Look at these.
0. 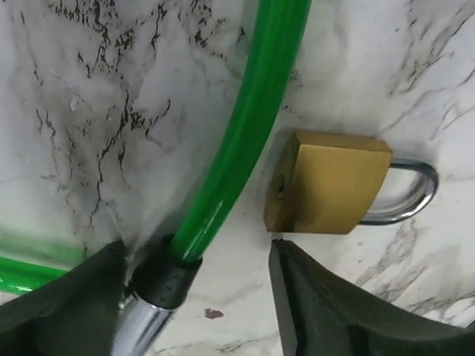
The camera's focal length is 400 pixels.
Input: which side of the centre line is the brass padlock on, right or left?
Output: right
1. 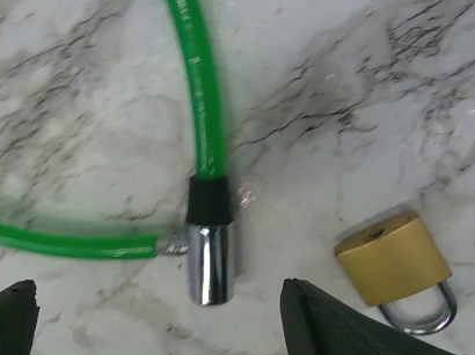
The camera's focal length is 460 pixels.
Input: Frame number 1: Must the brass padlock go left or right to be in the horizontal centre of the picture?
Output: left
